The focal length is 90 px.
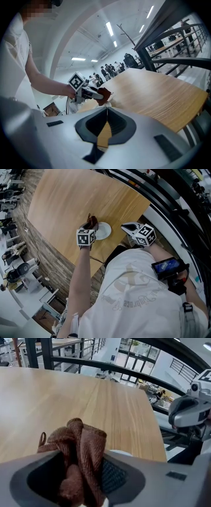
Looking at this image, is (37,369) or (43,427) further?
(37,369)

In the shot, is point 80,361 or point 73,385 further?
point 80,361

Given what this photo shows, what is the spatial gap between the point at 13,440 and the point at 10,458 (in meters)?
0.044

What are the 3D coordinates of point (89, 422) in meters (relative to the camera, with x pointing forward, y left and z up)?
(0.224, 0.038, -0.001)

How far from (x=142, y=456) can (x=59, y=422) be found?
214 millimetres

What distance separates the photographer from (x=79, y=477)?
96 mm

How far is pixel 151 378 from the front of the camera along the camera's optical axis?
0.499 m

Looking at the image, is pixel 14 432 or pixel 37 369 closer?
pixel 14 432

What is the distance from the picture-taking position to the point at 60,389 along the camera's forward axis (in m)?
0.271

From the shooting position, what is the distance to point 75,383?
0.313m

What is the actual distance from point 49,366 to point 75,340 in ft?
3.751

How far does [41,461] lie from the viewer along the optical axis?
0.068 meters

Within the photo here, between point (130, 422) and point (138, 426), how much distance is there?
0.026 m

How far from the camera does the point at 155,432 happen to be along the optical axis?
269 mm

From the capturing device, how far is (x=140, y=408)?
0.319m

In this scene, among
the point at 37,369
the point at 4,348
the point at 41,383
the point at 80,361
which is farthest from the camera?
the point at 4,348

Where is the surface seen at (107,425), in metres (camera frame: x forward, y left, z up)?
(0.235, -0.004, -0.008)

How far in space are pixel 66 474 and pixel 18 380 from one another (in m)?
0.438

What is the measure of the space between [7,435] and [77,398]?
224 millimetres

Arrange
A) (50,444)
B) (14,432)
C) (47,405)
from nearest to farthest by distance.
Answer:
(50,444), (14,432), (47,405)

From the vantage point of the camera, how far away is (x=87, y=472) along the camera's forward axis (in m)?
0.099

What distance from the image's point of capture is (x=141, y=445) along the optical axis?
23.0cm

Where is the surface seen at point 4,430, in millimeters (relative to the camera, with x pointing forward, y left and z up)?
(126, 233, -35)
